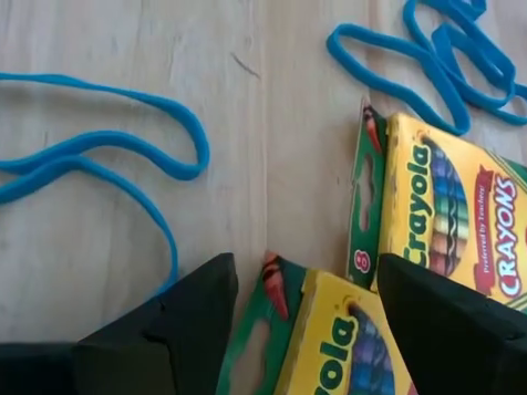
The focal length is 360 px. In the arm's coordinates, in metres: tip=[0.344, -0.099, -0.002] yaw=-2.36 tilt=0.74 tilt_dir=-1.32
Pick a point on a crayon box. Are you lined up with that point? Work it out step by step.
Crayon box: at (330, 342)
Where the gripper would land if it went straight down: (306, 265)
Gap right in the image ≈ 0.006 m
Gap up in the image ≈ -0.023 m
Image right, in the arm's axes = (cos(yaw), sin(yaw)) = (cos(-2.36), sin(-2.36)) = (-0.710, -0.704)
Image up, in the arm's axes = (-sin(yaw), cos(yaw)) = (0.704, -0.710)
Move = gap right · image right + gap up · image up = 0.006 · (-0.710, -0.704) + (-0.023) · (0.704, -0.710) = (-0.020, 0.012) m
Target = tip + move = (0.344, -0.099) + (-0.020, 0.012) = (0.324, -0.087) m
Distance to move = √((-0.020)² + 0.012²) = 0.023 m
Lined up (within 0.02 m)? 0.023 ≥ 0.02, so no
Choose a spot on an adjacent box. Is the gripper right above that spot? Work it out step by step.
Adjacent box: at (462, 220)
Where the gripper would land if it went straight down: (306, 265)
Gap right in the image ≈ 0.066 m
Gap up in the image ≈ 0.019 m
Image right, in the arm's axes = (cos(yaw), sin(yaw)) = (cos(-2.36), sin(-2.36)) = (-0.710, -0.704)
Image up, in the arm's axes = (-sin(yaw), cos(yaw)) = (0.704, -0.710)
Move = gap right · image right + gap up · image up = 0.066 · (-0.710, -0.704) + 0.019 · (0.704, -0.710) = (-0.033, -0.060) m
Target = tip + move = (0.344, -0.099) + (-0.033, -0.060) = (0.311, -0.159) m
Distance to move = √((-0.033)² + (-0.060)²) = 0.068 m
Lined up (within 0.02 m)? 0.068 ≥ 0.02, so no
